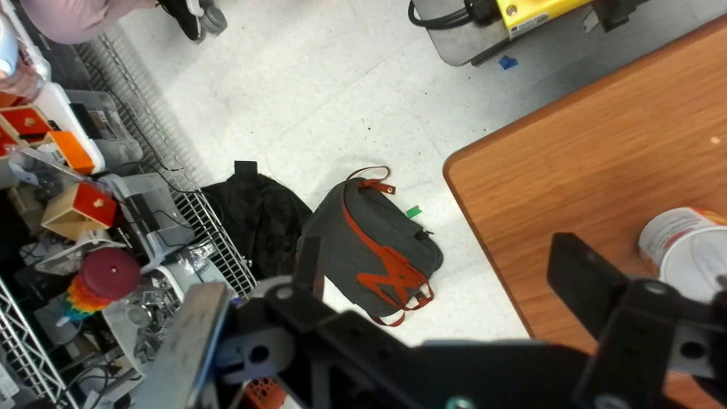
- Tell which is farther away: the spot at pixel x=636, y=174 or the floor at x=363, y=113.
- The floor at x=363, y=113.
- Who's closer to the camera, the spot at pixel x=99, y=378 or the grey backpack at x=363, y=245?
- The grey backpack at x=363, y=245.
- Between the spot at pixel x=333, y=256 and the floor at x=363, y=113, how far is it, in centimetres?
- 41.1 centimetres.
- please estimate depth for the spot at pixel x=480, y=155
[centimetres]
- 37.4 centimetres.
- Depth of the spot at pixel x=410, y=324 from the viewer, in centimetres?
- 129.6 centimetres.
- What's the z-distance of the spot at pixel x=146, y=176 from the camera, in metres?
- 1.231 metres.
